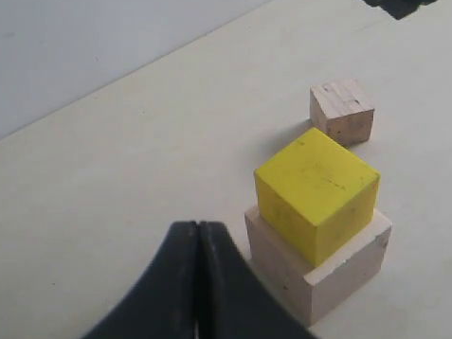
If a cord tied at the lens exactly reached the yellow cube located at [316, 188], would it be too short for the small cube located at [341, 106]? yes
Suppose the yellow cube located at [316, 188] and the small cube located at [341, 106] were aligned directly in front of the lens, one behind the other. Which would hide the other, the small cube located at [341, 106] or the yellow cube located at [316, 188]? the yellow cube
